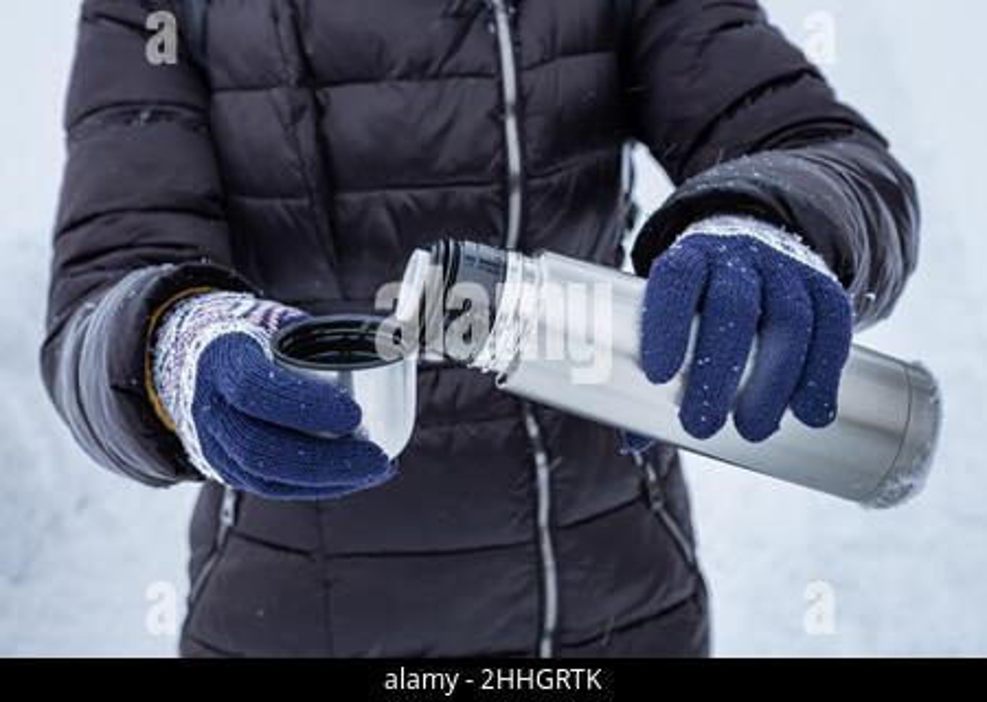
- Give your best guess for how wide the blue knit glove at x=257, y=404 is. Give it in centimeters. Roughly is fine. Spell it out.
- Ten centimetres.
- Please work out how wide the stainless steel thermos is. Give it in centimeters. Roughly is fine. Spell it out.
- Eight centimetres.
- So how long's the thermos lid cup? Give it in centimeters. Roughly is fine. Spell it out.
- Eight centimetres.
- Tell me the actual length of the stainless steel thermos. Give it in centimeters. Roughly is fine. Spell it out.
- Twenty-nine centimetres.
